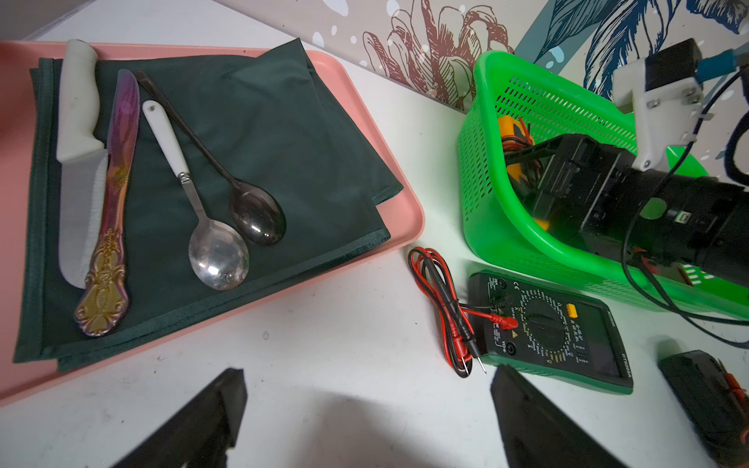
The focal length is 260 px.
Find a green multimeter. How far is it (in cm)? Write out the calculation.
Pixel: (565, 340)
Edges: (541, 374), (561, 290)
Size in pixels = √((561 − 541)² + (374 − 290)²) = 86 px
Real size ≈ 8.7 cm
Depth = focal length × real size ÷ size in pixels = 260 × 8.7 ÷ 86 = 26.3 cm
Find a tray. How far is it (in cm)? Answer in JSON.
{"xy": [402, 220], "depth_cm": 27.7}
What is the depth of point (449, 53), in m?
0.40
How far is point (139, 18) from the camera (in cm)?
28.8
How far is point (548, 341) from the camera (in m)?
0.24
